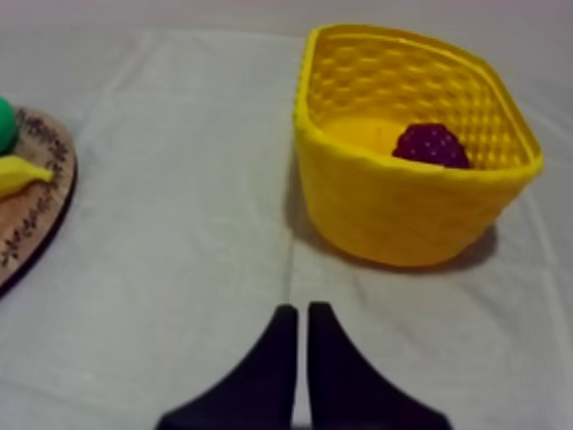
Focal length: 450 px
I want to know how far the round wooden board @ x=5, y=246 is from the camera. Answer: ~30.6 cm
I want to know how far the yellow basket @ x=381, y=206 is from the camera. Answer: ~26.8 cm
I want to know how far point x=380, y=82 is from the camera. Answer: ~42.2 cm
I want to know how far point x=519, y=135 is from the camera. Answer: ~30.1 cm
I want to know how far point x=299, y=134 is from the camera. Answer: ~26.5 cm
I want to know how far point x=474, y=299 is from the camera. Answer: ~30.9 cm
